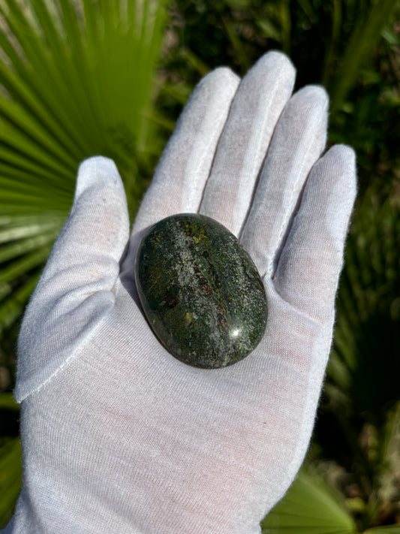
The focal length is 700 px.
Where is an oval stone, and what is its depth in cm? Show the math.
Location: (200, 291)
Opposite edges: (165, 219), (234, 362)
Apparent size = √((234 − 165)² + (362 − 219)²) = 159 px
Actual size ≈ 5.8 cm
Distance from the camera = focal length × actual size ÷ apparent size = 700 × 5.8 ÷ 159 = 25.5 cm
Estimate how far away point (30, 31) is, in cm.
30.9
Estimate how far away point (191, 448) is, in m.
0.244
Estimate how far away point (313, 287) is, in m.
0.268
